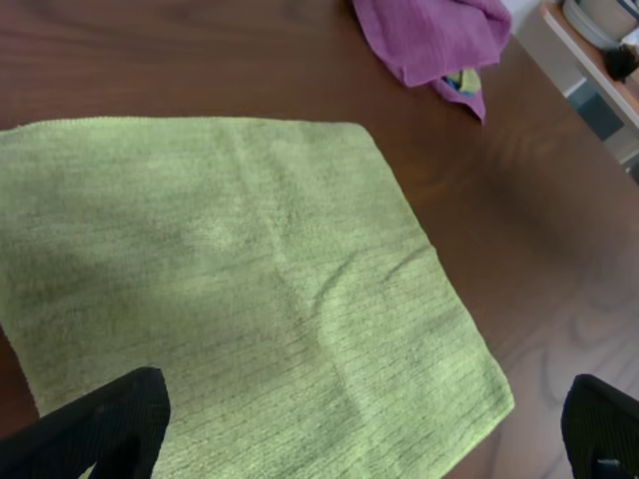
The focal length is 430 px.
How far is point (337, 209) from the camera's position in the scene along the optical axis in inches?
14.05

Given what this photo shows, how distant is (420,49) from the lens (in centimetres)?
49.8

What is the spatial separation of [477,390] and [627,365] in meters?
0.25

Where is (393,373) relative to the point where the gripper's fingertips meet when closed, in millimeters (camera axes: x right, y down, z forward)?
(43, 58, 199)

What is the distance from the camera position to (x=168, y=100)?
1.107 ft

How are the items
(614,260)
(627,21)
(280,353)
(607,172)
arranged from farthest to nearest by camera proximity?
(627,21) > (607,172) > (614,260) > (280,353)

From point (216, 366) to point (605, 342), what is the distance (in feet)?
1.36

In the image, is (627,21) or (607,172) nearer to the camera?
(607,172)

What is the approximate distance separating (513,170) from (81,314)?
49.3 cm

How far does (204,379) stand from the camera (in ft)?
0.80

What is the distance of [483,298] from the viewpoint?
38.4 cm

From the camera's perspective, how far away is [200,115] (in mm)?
344

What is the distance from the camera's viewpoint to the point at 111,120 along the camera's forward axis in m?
0.30

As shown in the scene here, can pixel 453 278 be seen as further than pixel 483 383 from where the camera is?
Yes

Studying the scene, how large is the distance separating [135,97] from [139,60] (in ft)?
0.13

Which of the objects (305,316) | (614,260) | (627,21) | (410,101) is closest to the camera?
(305,316)

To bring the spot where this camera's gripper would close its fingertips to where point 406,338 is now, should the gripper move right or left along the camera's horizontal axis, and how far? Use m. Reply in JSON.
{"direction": "right", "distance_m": 0.057}

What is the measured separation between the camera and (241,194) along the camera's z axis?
32.2 cm

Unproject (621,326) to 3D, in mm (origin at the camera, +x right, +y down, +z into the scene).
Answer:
(352, 102, 468)

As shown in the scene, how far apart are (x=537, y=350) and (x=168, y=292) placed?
32.2 cm

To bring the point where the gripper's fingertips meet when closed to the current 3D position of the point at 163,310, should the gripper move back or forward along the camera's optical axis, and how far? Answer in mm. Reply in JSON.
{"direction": "forward", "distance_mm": 161}

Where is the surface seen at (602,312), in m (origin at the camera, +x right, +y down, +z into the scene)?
(0.327, 0.084, 0.466)

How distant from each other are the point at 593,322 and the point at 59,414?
510 mm

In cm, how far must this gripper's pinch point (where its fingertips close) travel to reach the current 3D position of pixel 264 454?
16.8

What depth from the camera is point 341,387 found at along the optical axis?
0.27m

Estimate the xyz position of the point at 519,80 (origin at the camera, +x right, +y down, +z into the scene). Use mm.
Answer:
(345, -274, 711)

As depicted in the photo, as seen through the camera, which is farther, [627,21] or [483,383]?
[627,21]
